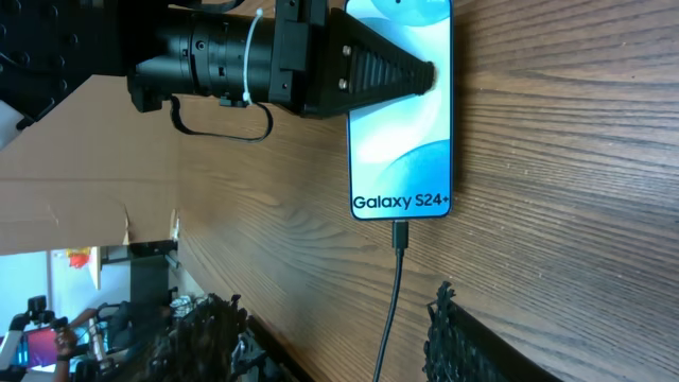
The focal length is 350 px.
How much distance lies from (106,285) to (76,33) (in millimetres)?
3819

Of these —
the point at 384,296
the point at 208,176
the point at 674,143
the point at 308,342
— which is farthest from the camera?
the point at 208,176

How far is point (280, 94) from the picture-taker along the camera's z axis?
7.79 inches

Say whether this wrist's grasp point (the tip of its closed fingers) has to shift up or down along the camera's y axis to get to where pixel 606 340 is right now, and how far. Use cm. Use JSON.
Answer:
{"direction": "down", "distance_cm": 5.5}

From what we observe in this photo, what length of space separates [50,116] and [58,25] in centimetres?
61.3

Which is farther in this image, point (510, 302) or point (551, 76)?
point (510, 302)

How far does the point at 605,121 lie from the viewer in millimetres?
201

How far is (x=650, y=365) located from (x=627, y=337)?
0.015 meters

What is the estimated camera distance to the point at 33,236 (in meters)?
0.665

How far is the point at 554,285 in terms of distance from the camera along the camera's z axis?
0.224 m

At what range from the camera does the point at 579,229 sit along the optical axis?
0.697 feet

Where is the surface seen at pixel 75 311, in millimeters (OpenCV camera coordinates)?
(-2384, 1117, 3115)

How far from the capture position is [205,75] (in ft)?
0.727

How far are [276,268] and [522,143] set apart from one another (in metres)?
0.363

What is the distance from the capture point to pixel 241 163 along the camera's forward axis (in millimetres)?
571

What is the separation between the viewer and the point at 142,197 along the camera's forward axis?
78.1 centimetres

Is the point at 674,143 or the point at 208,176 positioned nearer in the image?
the point at 674,143

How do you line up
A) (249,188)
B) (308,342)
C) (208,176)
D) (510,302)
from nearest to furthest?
(510,302), (308,342), (249,188), (208,176)

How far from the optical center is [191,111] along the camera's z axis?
0.755m

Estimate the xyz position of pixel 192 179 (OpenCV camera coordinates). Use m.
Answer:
(-0.318, -0.021, 0.759)

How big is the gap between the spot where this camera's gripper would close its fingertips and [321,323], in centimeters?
34.3

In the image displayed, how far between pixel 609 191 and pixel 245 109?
1.588 feet

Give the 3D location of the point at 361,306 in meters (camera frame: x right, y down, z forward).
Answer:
(0.026, 0.123, 0.361)

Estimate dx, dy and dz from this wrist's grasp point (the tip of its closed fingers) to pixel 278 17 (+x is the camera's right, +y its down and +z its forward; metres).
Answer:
(-0.032, -0.130, 0.095)

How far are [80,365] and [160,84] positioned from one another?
2155 millimetres

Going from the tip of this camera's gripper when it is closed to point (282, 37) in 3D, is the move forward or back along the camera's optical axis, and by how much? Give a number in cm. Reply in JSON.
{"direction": "forward", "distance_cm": 9.6}

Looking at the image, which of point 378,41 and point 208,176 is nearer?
point 378,41
